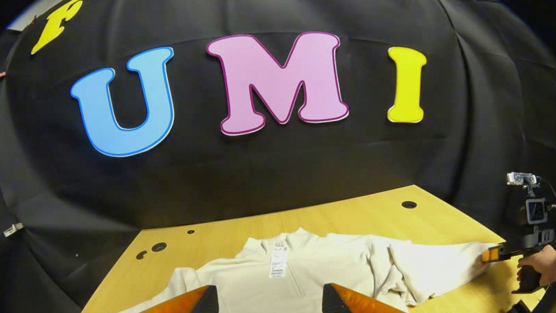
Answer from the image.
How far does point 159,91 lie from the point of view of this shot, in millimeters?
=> 509 millimeters
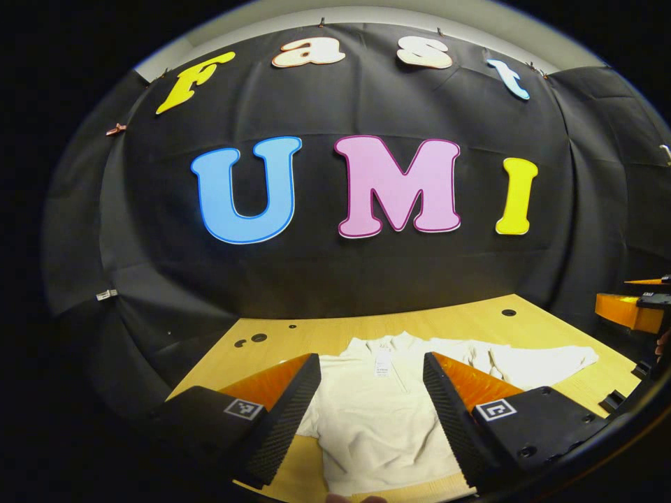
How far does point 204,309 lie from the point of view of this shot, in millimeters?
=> 708 millimeters
